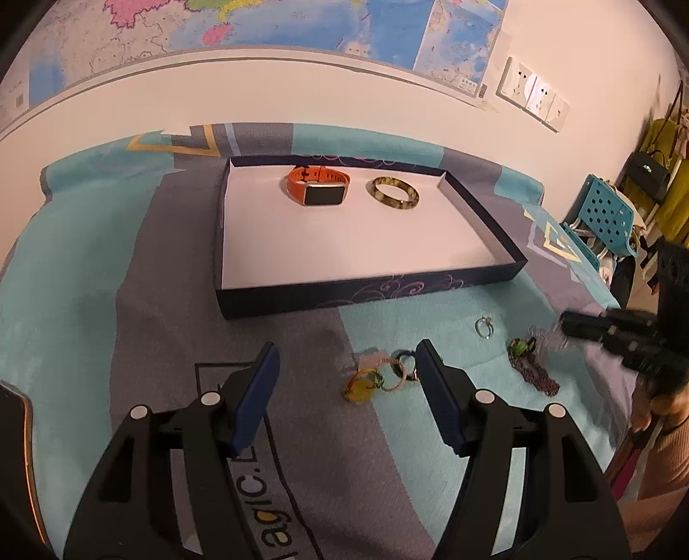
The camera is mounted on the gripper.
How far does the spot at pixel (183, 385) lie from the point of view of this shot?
Approx. 12.6 centimetres.
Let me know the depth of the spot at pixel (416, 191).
Approx. 31.4 centimetres.
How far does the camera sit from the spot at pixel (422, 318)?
Approx. 20.1 centimetres.
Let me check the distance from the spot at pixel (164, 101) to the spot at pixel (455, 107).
Approx. 44.5 centimetres.
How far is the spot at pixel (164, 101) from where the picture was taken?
Approx. 23.0 centimetres.
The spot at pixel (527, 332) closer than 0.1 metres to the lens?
No.
